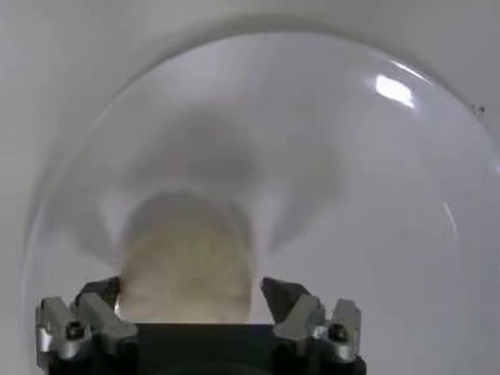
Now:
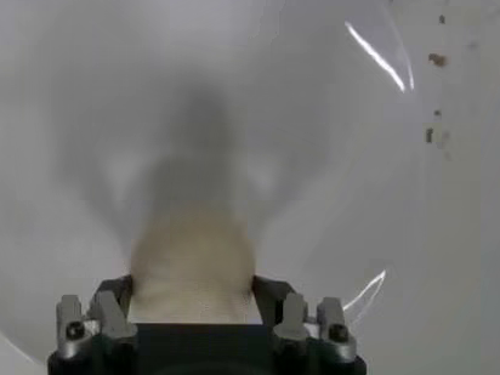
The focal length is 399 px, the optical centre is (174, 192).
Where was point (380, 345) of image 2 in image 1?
out of view
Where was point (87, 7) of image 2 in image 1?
[177, 160]
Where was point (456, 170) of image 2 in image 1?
out of view
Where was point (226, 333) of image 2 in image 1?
on the gripper
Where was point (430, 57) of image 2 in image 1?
out of view
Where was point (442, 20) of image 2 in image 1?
out of view
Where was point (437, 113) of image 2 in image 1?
out of view
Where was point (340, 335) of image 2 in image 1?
on the gripper
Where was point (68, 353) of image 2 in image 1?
on the gripper
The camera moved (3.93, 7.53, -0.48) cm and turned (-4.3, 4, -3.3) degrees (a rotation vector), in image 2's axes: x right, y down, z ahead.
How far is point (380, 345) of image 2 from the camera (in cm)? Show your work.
In image 1: out of view, so can't triangulate
Depth by eye ≈ 29.9 cm
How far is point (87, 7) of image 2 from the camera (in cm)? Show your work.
In image 1: (177, 160)
Lens distortion: small
Without the rotation = (177, 160) rotated by (4.3, -4, 3.3) degrees = (152, 129)
Shift in y = 129 - 7 = 122 px
Pixels from centre = 129 - 192 = -63 px
Depth = (focal length · move down - pixels from centre · move ahead) / shift = (399 · 7.53 - (-63) · (-0.48)) / 122 = (3004.47 - 30.24) / 122 = 2974.23 / 122 = 24.4 cm
